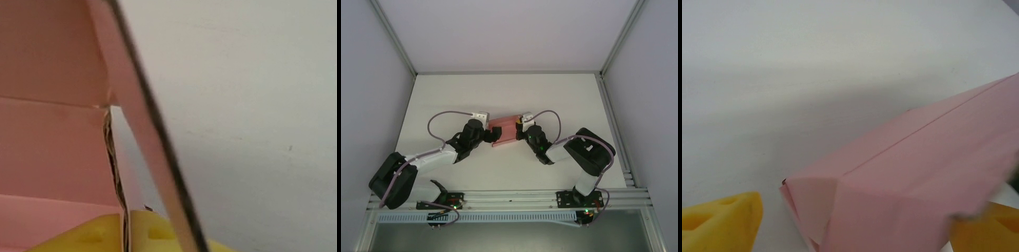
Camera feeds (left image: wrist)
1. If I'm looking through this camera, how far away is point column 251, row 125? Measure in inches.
9.3 inches.
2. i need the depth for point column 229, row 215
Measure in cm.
19.9 centimetres.
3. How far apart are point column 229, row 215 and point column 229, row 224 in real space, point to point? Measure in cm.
0.4 centimetres.
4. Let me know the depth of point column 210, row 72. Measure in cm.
26.7 centimetres.
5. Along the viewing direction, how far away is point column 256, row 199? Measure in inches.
8.1 inches.
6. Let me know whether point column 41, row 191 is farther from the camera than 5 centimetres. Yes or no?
Yes.
